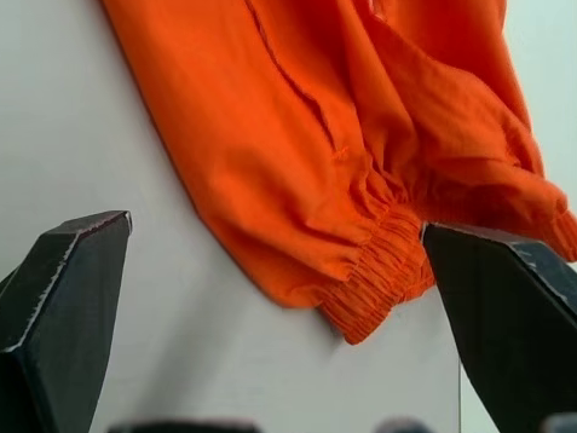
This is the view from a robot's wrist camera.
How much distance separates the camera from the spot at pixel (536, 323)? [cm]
6.9 cm
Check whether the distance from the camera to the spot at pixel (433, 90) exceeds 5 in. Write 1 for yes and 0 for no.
1
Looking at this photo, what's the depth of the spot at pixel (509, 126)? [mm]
205 mm
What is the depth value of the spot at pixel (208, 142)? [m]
0.147 m
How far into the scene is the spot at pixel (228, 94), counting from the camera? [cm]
15.2 cm
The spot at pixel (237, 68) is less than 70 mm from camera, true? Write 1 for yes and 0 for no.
0
